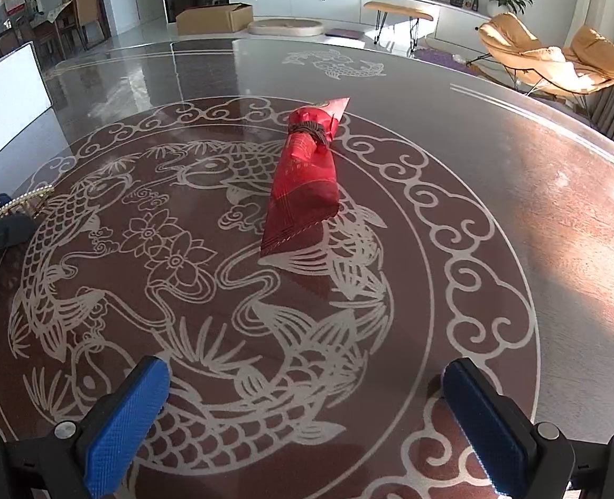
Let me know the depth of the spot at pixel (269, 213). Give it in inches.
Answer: 5.9 in.
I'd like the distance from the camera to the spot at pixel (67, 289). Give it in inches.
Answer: 5.3 in.
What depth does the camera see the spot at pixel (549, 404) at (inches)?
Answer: 3.9 in.
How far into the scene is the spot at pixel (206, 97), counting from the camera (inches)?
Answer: 10.2 in.
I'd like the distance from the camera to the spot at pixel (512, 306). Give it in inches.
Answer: 5.1 in.
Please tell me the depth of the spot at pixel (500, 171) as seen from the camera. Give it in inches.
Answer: 7.8 in.
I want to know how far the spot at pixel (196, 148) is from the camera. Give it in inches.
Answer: 8.1 in.
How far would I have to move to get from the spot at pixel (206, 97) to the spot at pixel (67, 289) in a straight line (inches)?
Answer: 8.0 in.
